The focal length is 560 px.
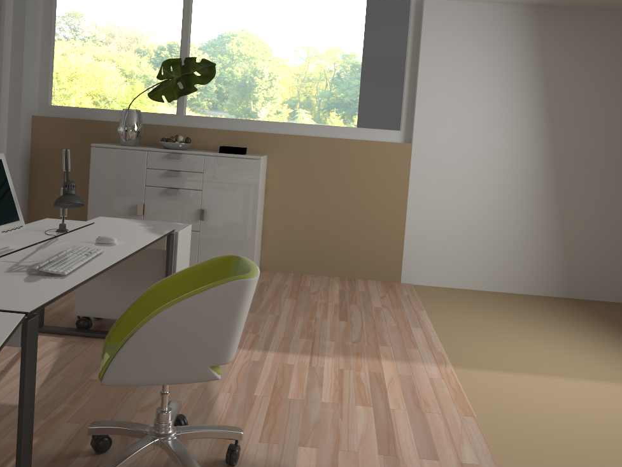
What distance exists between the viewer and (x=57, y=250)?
2.68 metres

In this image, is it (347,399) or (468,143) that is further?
(468,143)

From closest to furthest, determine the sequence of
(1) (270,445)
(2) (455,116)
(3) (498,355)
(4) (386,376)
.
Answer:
(1) (270,445) → (4) (386,376) → (3) (498,355) → (2) (455,116)

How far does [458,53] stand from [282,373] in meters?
3.31

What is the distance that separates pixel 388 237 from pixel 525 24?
2301 millimetres

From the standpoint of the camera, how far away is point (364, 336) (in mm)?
3896

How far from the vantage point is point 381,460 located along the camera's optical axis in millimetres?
2475

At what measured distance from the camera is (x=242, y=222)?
4936 mm

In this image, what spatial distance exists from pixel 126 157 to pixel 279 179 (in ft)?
4.54

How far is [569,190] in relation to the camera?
511 cm

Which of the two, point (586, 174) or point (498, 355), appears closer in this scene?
point (498, 355)

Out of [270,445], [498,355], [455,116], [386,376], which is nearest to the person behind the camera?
[270,445]

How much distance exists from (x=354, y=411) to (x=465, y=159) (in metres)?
2.98

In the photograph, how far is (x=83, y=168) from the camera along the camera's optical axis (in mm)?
5310

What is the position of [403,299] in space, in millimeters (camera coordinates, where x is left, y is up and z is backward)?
(-779, -546, -4809)

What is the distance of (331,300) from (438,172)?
158 cm

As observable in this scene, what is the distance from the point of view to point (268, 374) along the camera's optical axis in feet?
10.5

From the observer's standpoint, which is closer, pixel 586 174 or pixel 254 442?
pixel 254 442

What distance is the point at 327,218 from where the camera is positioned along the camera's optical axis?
208 inches

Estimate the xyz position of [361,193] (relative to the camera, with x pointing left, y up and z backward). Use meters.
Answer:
(-0.47, 0.37, -5.22)

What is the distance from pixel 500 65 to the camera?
4943mm

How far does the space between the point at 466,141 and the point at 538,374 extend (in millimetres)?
2303

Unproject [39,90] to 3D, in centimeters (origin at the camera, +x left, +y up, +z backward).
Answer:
(263, 138, -529)
